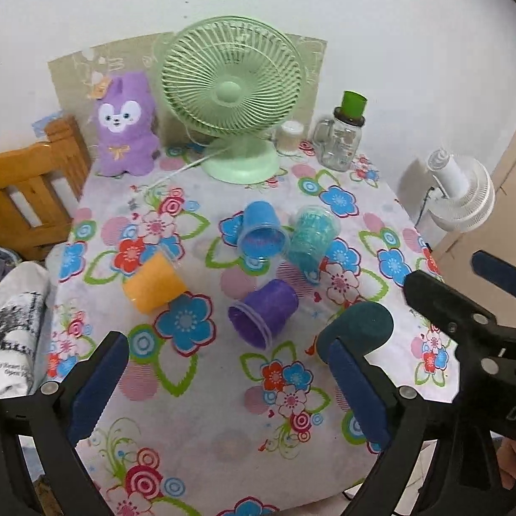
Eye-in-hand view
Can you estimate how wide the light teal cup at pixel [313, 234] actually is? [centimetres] Something like 5.9 cm.
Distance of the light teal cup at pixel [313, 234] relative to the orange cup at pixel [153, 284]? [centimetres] Around 23.4 cm, point to point.
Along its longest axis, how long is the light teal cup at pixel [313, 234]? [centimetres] close to 10.1 cm
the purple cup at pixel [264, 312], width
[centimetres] Looks like 6.0 cm.
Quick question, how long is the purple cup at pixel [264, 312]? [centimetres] 9.4 cm, roughly.
